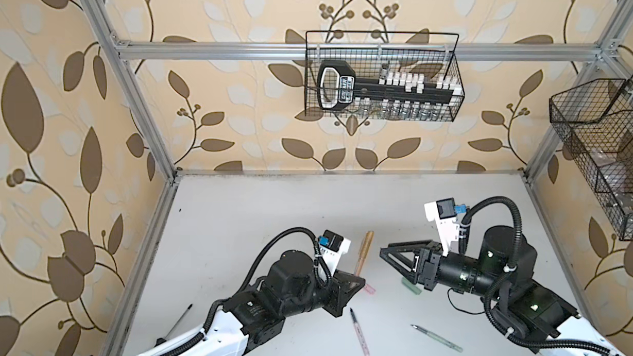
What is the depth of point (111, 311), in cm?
97.3
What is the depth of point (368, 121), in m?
1.119
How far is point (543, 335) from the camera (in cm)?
50.0
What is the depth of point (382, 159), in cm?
122.6
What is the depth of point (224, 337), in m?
0.532
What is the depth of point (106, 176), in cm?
91.8
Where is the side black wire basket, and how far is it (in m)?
(607, 130), 0.880 m
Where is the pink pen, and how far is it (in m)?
(362, 340), 0.882 m
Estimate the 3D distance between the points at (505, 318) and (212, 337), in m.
0.410
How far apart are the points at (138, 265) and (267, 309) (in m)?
0.644
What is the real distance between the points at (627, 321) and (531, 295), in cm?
51.0
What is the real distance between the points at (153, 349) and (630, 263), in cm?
100.6
